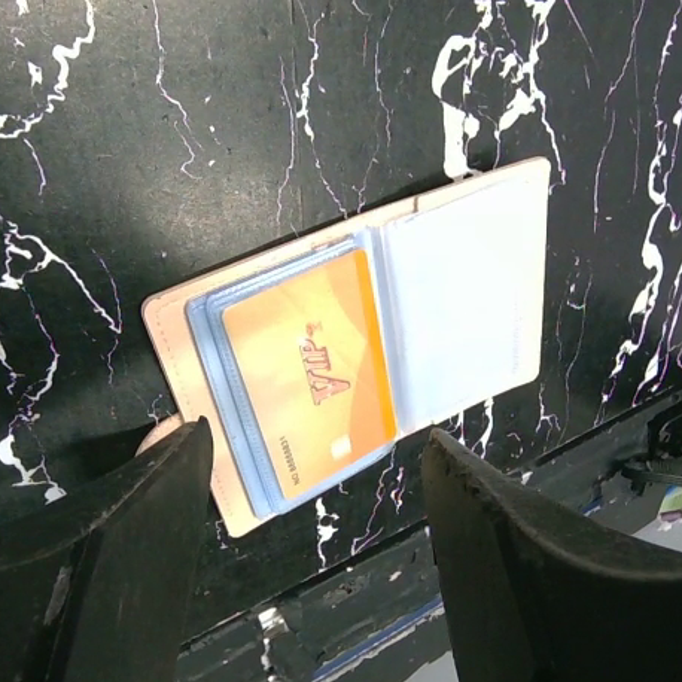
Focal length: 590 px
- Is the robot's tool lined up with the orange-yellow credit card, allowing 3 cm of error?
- yes
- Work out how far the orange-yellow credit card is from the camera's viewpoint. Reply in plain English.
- In camera coordinates, the orange-yellow credit card has a depth of 19.8 cm.
